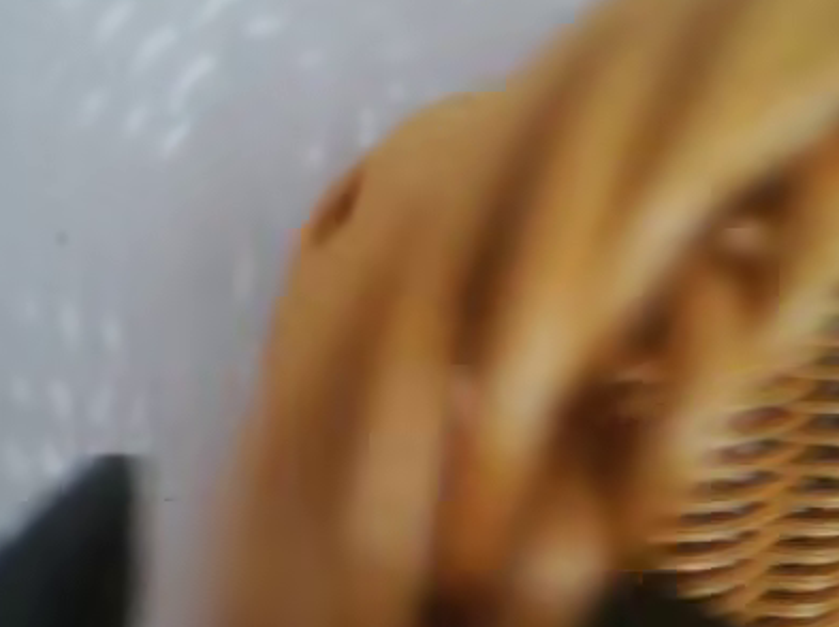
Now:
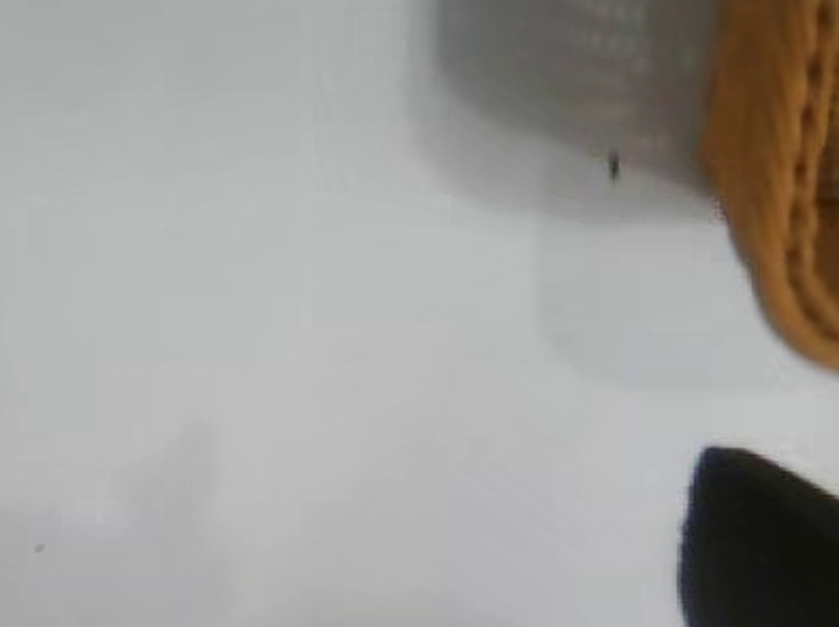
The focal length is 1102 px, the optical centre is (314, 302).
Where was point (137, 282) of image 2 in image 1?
out of view
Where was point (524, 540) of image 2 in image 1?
out of view
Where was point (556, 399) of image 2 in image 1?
out of view
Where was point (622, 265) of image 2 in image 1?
out of view
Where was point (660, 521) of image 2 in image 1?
out of view
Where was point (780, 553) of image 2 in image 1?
on the gripper
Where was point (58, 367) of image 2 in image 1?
out of view
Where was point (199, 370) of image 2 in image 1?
out of view
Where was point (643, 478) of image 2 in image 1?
out of view
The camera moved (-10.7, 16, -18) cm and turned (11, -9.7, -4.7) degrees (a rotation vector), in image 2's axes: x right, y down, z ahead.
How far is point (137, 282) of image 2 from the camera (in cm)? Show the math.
In image 1: out of view, so can't triangulate
Depth ≈ 33.4 cm
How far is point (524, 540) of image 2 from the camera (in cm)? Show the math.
In image 1: out of view, so can't triangulate
Depth ≈ 36.7 cm
